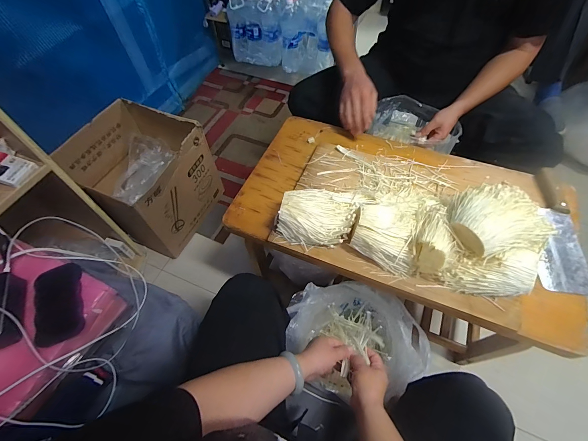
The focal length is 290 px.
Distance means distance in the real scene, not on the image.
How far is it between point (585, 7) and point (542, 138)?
0.730m

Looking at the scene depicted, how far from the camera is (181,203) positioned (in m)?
1.085

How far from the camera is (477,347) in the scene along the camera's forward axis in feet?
2.681

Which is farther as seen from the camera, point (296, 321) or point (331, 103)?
point (331, 103)

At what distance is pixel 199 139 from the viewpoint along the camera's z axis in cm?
104.8

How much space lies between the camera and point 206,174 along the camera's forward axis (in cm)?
116.5

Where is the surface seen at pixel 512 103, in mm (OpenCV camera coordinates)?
(626, -335, 839)

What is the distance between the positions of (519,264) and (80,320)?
0.820 m

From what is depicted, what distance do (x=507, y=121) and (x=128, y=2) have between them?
1.590 m

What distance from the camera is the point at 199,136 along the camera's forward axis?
3.421 feet

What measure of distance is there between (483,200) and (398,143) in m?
0.330

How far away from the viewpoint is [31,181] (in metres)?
0.752

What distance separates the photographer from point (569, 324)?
521 millimetres

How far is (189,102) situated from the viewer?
1707mm

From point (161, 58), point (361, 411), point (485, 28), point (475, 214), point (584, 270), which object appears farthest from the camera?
point (161, 58)

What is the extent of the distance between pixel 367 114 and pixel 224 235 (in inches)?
29.90

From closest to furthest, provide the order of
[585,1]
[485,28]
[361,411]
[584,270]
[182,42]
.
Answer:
[361,411] → [584,270] → [485,28] → [585,1] → [182,42]

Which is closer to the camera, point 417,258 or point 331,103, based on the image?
point 417,258

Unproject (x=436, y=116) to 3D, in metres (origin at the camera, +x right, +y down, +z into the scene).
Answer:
(0.415, -0.305, 0.853)

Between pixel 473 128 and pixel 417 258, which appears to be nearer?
pixel 417 258

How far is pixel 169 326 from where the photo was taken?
2.142 ft

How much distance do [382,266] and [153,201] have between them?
735 millimetres

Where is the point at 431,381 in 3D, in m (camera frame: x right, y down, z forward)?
(0.227, 0.267, 0.484)
